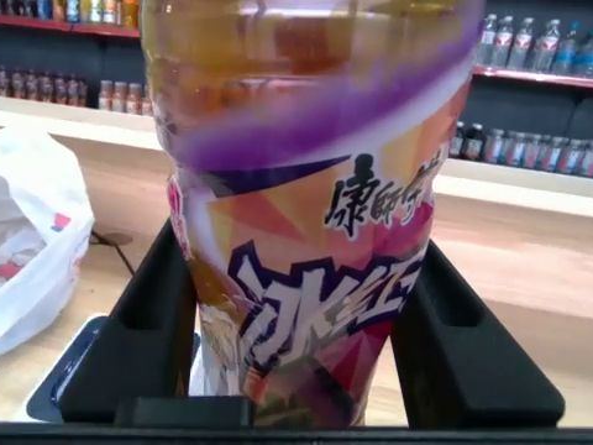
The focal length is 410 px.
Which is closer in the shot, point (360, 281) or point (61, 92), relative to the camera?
point (360, 281)

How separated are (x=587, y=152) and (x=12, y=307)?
1744mm

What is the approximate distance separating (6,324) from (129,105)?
5.004 ft

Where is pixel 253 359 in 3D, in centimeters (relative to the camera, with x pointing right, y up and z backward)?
(-1.0, -3.0, -8.9)

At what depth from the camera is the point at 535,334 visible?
0.487 metres

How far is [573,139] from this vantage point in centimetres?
163.3

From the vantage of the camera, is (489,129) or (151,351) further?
(489,129)

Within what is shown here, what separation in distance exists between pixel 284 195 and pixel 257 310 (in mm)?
27

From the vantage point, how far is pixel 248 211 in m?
0.069

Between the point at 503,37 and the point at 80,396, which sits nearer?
the point at 80,396

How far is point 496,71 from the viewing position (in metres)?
1.518

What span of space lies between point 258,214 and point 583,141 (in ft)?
5.847

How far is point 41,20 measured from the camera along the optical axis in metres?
1.442

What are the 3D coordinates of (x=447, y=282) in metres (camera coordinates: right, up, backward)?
(0.034, -0.014, -0.096)

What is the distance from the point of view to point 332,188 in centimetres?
6.7

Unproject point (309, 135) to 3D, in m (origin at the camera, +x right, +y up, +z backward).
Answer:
(0.002, 0.013, -0.061)

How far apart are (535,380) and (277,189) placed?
0.055 m

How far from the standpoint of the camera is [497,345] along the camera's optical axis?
0.080 meters

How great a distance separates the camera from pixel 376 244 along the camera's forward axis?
0.075 meters

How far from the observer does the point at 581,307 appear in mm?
521

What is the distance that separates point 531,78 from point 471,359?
171.0 cm
